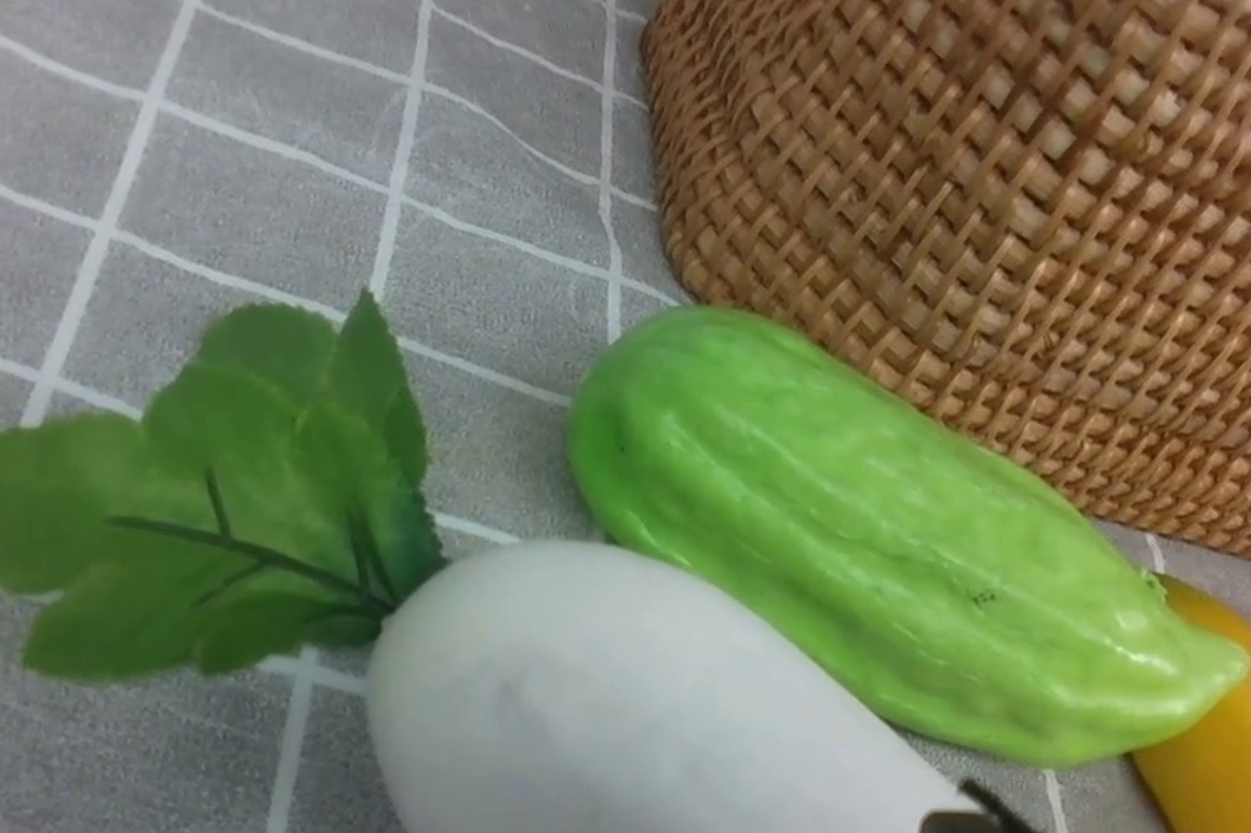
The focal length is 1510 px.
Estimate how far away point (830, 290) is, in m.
0.33
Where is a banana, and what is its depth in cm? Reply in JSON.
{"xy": [1246, 756], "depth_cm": 29.9}
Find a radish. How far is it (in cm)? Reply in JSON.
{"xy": [643, 803], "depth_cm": 19.0}
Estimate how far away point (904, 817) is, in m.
0.20
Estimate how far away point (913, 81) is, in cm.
30.3
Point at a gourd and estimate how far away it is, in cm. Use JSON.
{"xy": [891, 538], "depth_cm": 26.3}
